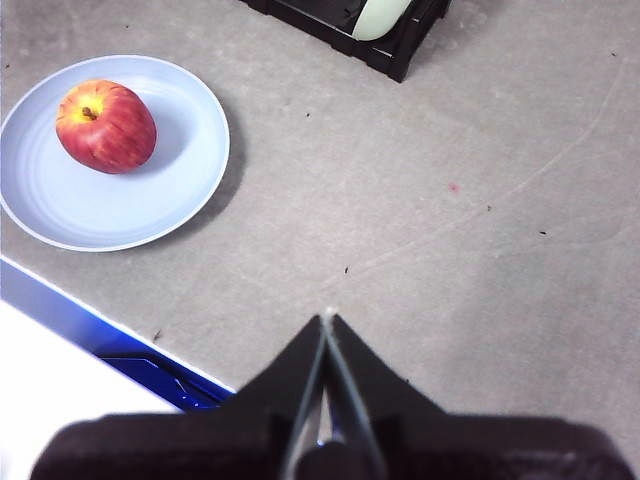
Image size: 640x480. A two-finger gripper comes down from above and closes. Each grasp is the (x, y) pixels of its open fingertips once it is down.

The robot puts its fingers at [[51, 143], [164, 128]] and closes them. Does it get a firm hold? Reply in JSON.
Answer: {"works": true}

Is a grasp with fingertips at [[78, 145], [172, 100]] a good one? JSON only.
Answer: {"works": false, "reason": "finger_hits_object"}

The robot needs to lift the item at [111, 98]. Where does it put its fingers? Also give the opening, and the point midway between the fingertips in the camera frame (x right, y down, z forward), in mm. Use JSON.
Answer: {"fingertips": [[56, 158], [159, 105]], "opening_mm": 90, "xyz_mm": [-178, -88, 369]}

